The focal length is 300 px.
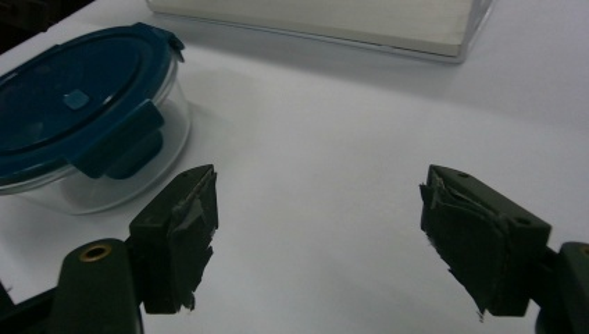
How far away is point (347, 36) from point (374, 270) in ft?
0.660

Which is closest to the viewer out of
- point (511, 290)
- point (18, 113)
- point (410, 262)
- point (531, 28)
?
point (511, 290)

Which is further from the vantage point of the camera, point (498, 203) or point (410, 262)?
point (410, 262)

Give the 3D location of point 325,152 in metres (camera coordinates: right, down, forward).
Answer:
(0.022, -0.010, 0.206)

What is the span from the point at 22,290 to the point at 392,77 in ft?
0.955

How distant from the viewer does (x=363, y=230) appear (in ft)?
0.550

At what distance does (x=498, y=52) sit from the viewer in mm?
228

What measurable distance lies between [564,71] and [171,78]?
26.0cm

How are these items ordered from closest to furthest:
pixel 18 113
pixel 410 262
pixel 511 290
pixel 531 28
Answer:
1. pixel 511 290
2. pixel 410 262
3. pixel 18 113
4. pixel 531 28

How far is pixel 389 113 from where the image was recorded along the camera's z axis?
0.214 meters

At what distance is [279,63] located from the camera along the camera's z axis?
27.8cm

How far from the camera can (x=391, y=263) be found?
154 mm

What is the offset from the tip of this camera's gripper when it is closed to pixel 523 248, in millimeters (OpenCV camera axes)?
(40, 11, -48)

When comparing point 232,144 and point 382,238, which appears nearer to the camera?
point 382,238

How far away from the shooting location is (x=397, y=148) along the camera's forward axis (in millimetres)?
195

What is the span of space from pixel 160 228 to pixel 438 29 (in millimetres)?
256

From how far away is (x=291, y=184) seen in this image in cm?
19.6

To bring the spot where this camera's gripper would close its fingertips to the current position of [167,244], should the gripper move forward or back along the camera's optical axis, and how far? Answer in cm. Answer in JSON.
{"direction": "back", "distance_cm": 4.7}

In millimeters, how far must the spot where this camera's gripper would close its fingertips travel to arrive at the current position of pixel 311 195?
76

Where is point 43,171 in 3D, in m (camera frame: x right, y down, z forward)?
(-0.126, 0.003, 0.151)

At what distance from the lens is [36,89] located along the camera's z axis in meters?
0.197

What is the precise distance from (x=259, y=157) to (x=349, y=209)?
0.076 m

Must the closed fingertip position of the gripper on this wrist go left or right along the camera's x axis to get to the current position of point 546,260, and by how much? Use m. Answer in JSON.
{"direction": "right", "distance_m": 0.046}

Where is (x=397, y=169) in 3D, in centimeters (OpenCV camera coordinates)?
(6.4, 0.1, 18.6)

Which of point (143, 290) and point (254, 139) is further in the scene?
point (254, 139)

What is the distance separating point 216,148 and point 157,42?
0.082 meters

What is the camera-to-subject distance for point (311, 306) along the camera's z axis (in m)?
0.150
